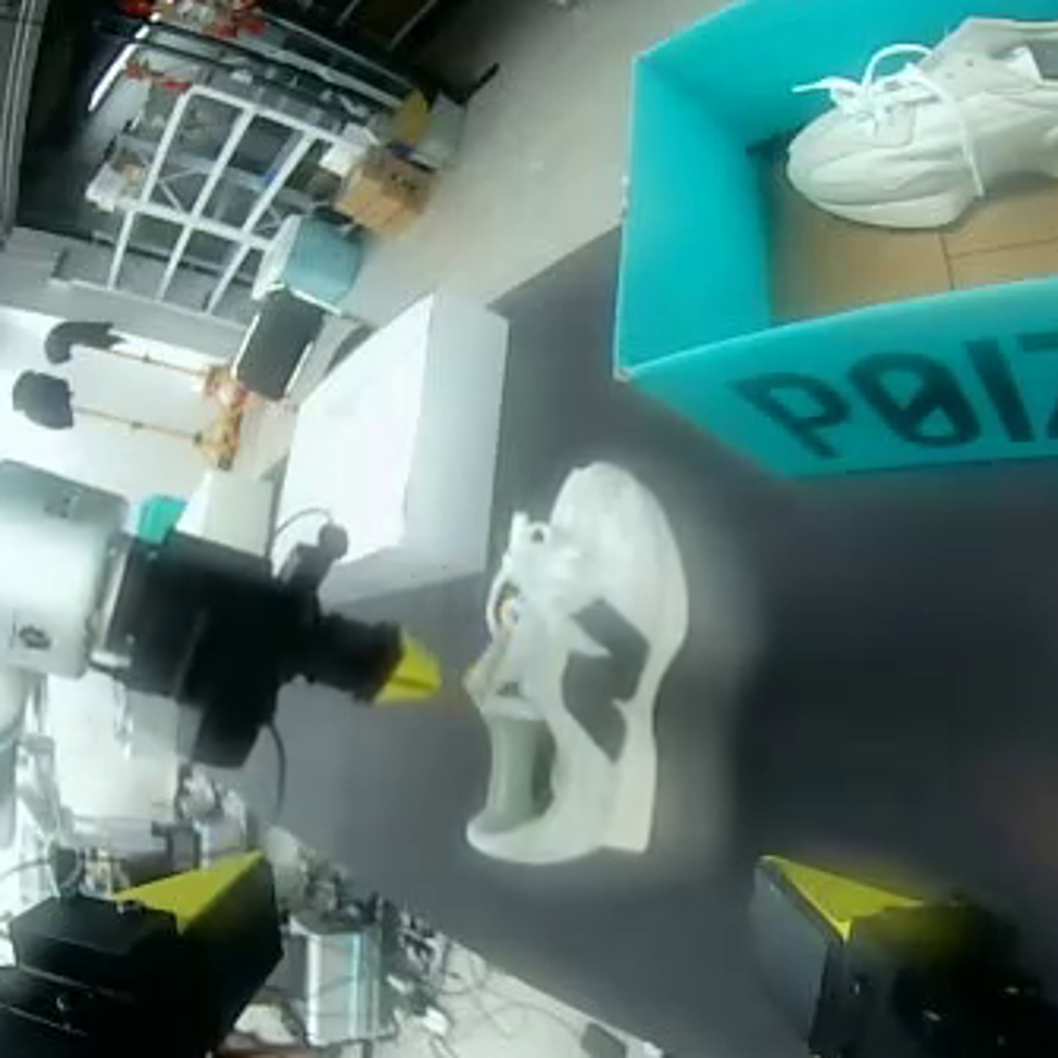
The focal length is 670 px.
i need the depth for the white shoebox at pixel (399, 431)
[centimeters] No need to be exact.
63

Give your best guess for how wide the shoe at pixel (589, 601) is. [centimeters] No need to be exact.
12

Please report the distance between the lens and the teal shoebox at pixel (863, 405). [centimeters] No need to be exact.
28

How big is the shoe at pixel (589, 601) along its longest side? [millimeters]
284

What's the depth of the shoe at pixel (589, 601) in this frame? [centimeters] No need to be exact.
44

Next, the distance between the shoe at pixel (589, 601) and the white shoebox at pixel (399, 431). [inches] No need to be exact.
12

